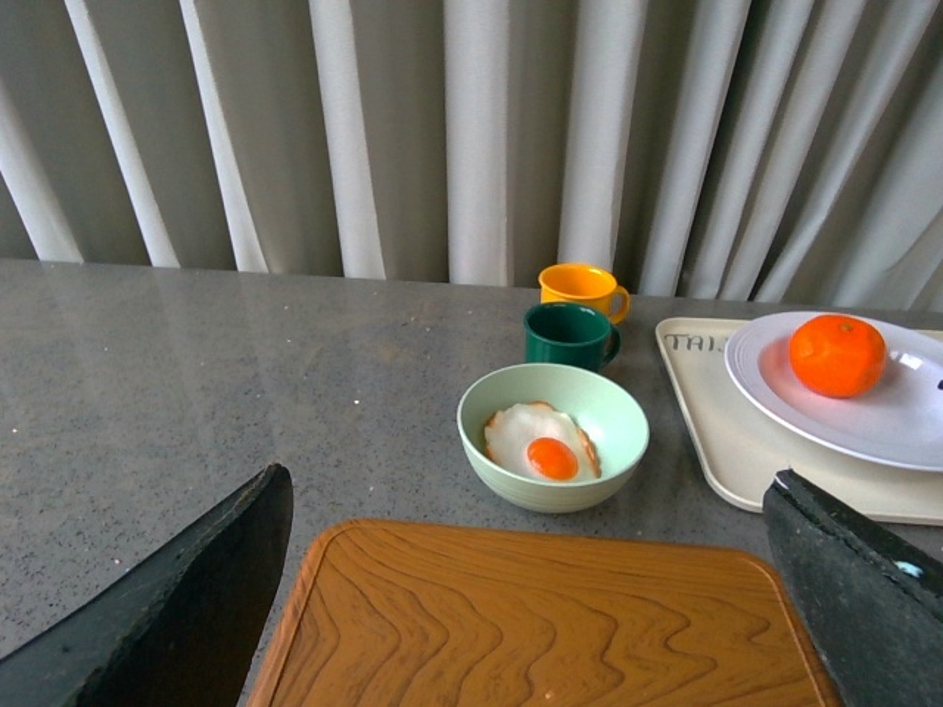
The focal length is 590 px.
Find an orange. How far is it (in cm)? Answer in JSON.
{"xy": [836, 349], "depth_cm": 49.3}
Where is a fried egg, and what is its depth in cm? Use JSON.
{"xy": [535, 441], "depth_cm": 43.4}
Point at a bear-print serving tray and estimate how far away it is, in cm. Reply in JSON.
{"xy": [741, 445], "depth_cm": 47.2}
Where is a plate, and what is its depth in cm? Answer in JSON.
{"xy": [889, 426], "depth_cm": 49.0}
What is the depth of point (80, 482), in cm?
43.0
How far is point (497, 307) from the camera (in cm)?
67.0
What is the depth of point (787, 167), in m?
0.593
